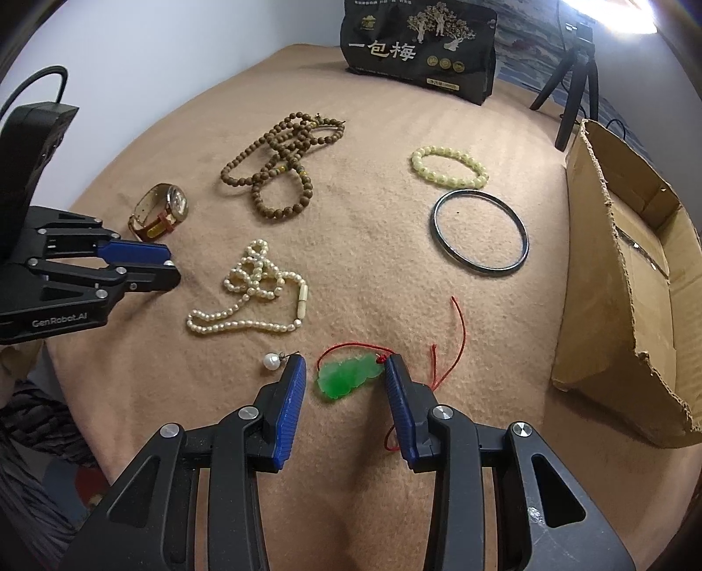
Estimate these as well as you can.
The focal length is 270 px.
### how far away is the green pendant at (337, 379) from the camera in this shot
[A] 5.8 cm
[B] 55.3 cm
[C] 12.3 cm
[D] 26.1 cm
[C] 12.3 cm

